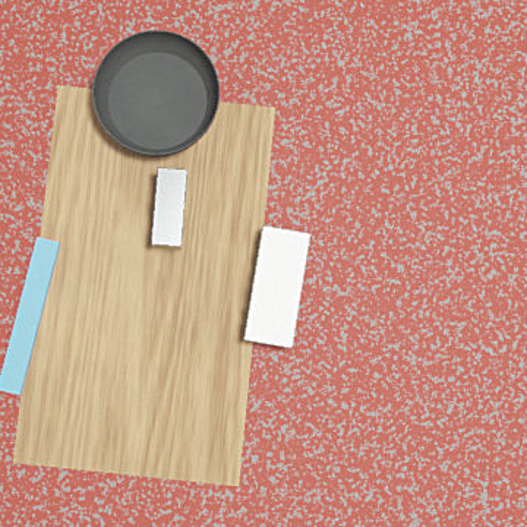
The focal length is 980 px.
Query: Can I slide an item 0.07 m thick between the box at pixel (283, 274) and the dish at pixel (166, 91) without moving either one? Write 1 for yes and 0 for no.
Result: 1
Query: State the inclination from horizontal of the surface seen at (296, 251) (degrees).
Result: 0°
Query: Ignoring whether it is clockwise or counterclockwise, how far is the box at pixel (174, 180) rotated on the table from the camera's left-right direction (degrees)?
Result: 86°
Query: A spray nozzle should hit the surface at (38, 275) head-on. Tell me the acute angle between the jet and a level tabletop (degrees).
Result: 90°
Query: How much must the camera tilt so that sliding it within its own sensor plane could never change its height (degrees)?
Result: 7°
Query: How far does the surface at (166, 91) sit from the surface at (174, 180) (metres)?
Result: 0.10 m
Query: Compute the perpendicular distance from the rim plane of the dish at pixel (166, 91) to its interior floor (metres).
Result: 0.03 m
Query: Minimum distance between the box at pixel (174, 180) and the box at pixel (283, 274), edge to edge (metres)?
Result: 0.07 m
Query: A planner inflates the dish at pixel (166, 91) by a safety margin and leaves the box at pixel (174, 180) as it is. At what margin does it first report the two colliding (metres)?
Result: 0.01 m
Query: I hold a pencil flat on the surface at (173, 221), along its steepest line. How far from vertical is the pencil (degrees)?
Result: 90°
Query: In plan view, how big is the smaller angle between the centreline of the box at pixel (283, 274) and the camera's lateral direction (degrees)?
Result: 81°
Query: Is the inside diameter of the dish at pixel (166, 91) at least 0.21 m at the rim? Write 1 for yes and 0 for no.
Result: 0
